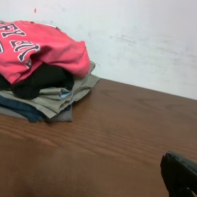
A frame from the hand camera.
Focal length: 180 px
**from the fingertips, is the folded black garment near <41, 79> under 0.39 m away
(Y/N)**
Y

